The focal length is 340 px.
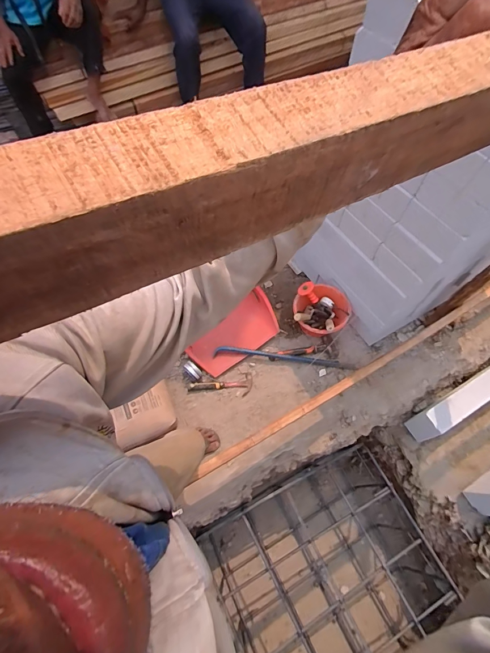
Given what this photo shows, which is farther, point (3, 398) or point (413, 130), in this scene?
point (3, 398)

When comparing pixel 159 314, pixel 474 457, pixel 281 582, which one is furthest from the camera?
pixel 281 582

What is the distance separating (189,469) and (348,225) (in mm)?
1048

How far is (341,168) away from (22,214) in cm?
13.7

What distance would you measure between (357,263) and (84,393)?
55.16 inches

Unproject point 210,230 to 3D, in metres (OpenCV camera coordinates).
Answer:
(-0.016, -0.043, 0.152)

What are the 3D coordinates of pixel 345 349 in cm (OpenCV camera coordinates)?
(47.8, 11.0, 160.3)

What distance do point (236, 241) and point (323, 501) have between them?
2254mm

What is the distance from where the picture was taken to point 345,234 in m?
1.365

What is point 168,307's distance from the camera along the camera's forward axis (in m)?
0.335

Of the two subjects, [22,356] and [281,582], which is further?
[281,582]

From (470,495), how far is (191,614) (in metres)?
1.757

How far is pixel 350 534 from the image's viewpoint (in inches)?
79.61

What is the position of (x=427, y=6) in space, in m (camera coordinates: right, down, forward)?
(0.119, -0.208, 0.218)

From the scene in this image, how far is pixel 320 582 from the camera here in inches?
73.88

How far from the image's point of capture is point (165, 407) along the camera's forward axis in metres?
1.331

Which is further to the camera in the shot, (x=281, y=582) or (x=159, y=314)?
(x=281, y=582)

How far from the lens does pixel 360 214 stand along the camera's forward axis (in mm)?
1238

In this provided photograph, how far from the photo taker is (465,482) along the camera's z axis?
4.947ft

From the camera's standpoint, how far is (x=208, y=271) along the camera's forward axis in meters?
0.352

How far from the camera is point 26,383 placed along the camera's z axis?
0.701 ft

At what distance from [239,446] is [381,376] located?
30.48 inches

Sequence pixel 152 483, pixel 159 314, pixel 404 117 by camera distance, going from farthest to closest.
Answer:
1. pixel 159 314
2. pixel 152 483
3. pixel 404 117
